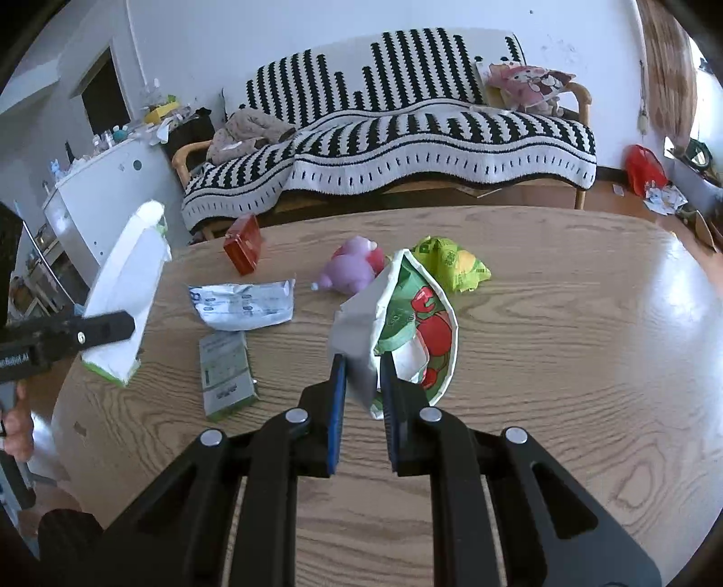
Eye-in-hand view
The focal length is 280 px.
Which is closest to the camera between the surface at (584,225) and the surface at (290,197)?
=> The closer one is the surface at (584,225).
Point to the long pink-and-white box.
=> I can't find the long pink-and-white box in this picture.
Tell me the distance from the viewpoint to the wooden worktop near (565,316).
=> I'd say 0.212 meters.
